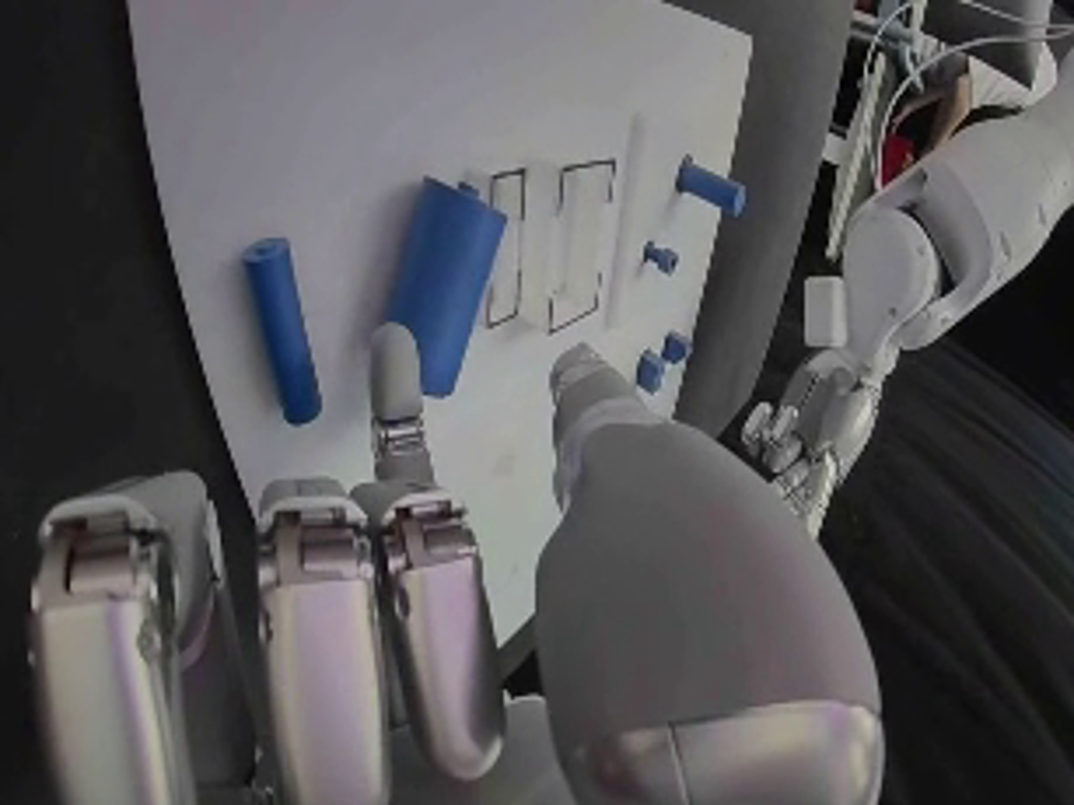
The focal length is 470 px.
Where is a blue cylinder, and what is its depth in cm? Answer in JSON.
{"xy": [446, 267], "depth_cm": 15.5}
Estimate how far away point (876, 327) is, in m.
0.33
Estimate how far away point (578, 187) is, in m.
0.22
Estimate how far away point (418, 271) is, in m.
0.16
